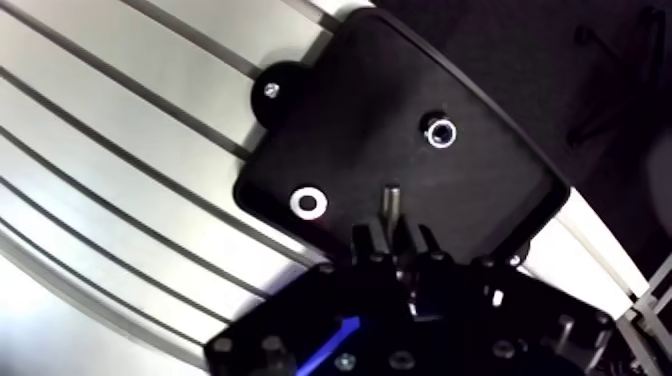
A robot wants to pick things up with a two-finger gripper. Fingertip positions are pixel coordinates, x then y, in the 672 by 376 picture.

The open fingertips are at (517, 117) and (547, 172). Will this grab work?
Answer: No

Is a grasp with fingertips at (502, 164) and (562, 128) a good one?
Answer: Yes

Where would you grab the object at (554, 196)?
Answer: [[513, 160], [556, 138]]

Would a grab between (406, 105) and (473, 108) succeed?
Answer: No

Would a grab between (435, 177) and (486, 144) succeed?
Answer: No

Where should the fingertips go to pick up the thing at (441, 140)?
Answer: [[410, 146], [461, 107]]

